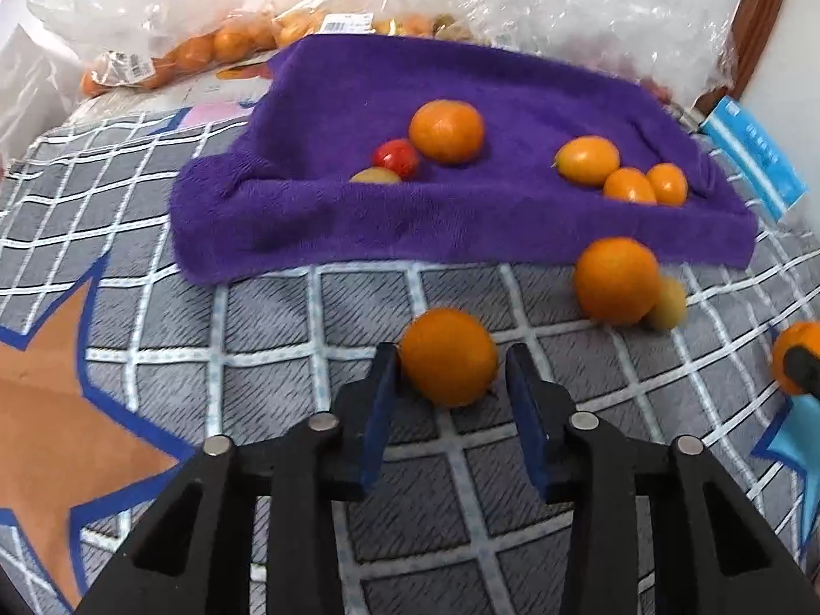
Estimate how far from the lens the yellowish fruit at (x=667, y=303) is.
=> 5.8 in
Jaw opening for the mandarin at (x=448, y=356)?
=> 1.2 in
Which is farther out, the cherry tomato at (x=395, y=158) or the checked bedspread at (x=271, y=318)?
=> the cherry tomato
